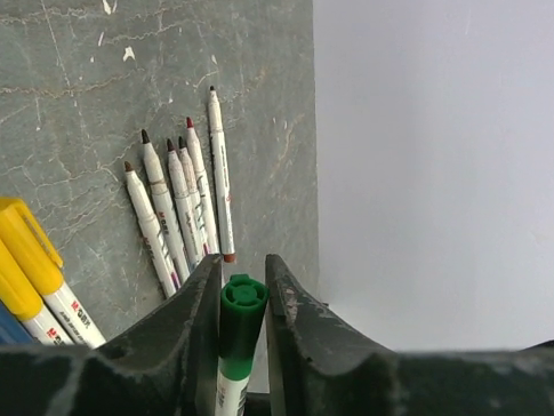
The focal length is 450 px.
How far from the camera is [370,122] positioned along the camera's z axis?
2.332 ft

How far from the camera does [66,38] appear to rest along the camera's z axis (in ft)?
0.592

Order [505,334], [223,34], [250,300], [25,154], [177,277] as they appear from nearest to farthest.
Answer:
[250,300], [25,154], [177,277], [223,34], [505,334]

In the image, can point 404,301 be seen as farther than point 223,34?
Yes

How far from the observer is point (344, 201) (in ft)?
2.453

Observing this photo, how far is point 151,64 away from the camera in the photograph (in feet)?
0.801

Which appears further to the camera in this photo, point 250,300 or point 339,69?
point 339,69

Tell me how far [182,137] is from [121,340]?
0.203 m

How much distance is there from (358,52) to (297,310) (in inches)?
26.26

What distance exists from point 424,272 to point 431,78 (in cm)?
30.4

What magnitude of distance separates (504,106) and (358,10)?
0.257 m

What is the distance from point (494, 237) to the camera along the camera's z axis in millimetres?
694

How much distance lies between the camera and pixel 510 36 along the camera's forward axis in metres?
0.635

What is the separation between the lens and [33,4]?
6.43 inches

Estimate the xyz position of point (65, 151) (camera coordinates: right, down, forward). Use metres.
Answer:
(-0.089, -0.024, 0.181)

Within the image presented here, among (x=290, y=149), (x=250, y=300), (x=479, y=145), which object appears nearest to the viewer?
(x=250, y=300)

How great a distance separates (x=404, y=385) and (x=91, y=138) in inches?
7.63

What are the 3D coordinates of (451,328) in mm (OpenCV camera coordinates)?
(284, 196, 743)

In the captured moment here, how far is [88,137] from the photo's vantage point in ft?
0.639

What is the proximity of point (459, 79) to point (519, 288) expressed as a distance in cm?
32.9

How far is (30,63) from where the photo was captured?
0.533 feet

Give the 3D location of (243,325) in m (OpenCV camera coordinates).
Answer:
(-0.009, 0.031, 0.119)
